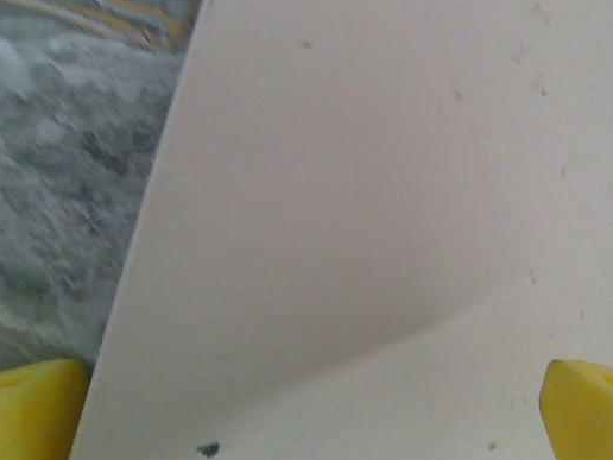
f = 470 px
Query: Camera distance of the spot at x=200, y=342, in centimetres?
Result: 10.0
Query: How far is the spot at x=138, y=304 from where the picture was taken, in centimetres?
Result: 9.6
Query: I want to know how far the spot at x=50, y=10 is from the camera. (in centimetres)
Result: 8.7
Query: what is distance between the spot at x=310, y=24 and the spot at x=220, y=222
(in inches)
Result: 1.9
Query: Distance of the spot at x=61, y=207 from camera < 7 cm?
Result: Nope
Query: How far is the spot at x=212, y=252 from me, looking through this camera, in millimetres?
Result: 99
